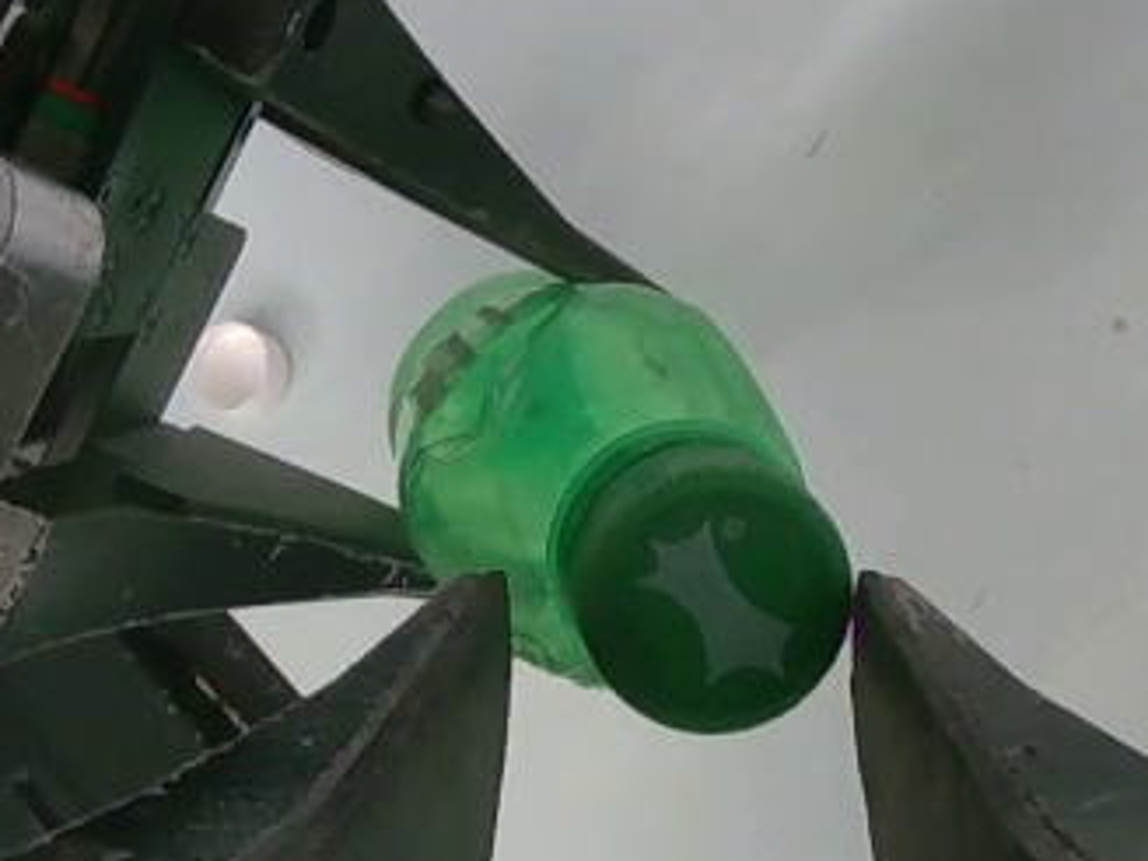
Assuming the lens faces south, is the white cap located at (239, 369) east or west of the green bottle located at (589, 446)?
east
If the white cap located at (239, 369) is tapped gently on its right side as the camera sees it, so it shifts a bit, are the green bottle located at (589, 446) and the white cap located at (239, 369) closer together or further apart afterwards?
further apart
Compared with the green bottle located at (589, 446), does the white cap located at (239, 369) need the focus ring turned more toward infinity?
yes
